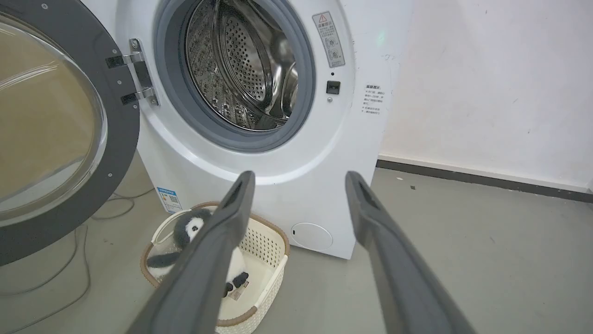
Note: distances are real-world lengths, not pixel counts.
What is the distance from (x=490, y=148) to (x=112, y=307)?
51.35 inches

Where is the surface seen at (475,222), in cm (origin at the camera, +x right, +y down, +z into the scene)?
(62.8, 20.0, 77.4)

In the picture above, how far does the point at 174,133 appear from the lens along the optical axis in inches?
22.63

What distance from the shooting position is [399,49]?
323 mm

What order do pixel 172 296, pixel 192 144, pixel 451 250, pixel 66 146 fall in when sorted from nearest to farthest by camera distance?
pixel 172 296, pixel 66 146, pixel 192 144, pixel 451 250

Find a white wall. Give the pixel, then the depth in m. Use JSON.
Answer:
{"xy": [486, 83], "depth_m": 0.719}

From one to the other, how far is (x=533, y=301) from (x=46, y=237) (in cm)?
112.4

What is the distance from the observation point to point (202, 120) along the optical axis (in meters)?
0.545

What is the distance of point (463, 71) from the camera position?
2.359 ft

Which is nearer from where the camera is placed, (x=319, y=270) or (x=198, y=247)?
(x=198, y=247)

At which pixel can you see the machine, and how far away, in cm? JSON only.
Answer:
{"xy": [287, 176], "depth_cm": 53.0}

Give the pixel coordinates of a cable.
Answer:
(89,283)

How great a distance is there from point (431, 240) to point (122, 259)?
0.959 m

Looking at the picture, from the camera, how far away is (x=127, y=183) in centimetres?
94.8

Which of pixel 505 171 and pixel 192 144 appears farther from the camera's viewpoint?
pixel 505 171

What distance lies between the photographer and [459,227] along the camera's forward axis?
75.8 centimetres

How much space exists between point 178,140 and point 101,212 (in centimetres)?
53.5

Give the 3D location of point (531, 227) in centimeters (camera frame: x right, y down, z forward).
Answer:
(82.0, 21.6, 74.9)

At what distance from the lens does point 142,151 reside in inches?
24.47

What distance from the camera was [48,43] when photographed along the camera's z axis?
0.332 m
